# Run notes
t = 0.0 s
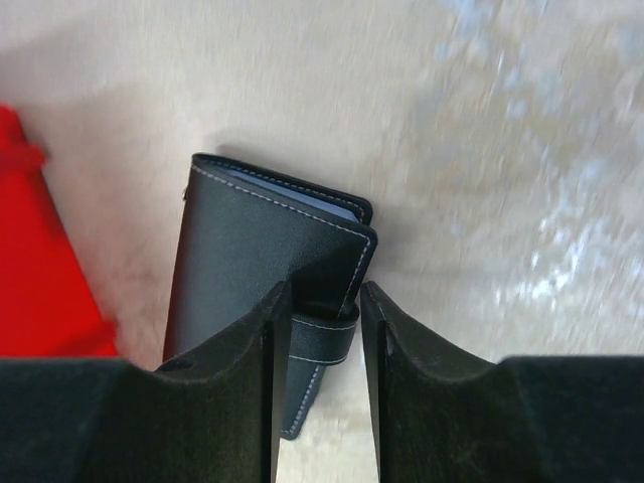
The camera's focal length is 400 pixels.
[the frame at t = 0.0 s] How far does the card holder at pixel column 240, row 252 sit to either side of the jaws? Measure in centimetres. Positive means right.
-3.2

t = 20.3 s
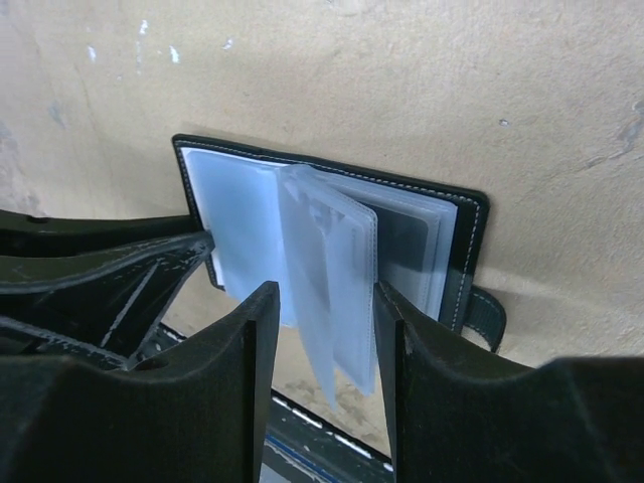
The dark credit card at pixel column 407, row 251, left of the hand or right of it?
right

